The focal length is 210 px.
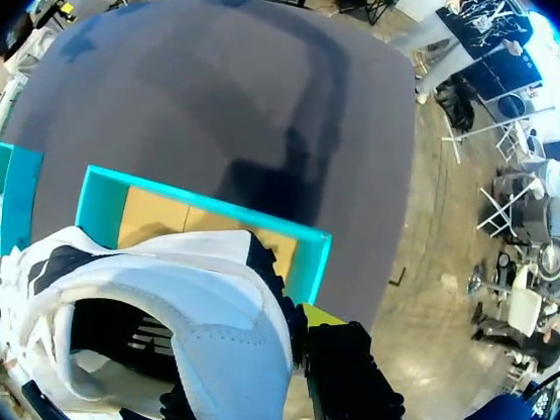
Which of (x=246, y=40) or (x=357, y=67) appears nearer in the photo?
(x=246, y=40)

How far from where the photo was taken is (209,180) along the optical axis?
382 mm

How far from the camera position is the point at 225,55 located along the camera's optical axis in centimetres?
39.6

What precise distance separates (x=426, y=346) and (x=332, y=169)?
2.111 metres

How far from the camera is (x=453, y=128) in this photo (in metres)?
1.454

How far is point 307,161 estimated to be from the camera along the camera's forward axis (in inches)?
16.16

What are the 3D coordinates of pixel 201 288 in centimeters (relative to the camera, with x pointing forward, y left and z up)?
(6.6, 2.7, -2.6)

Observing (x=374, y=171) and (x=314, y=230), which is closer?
(x=314, y=230)

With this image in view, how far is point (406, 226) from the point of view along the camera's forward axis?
132.2 centimetres

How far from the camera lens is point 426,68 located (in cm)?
140.7

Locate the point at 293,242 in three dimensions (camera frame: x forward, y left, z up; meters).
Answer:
(0.394, -0.024, -0.061)

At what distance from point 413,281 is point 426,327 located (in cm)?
58.4

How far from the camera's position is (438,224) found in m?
1.379

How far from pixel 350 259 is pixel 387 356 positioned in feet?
5.199

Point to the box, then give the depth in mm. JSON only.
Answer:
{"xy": [104, 202], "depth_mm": 277}

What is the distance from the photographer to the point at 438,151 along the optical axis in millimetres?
1402

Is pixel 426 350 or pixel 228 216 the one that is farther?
pixel 426 350

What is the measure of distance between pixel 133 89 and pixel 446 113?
234.5 centimetres
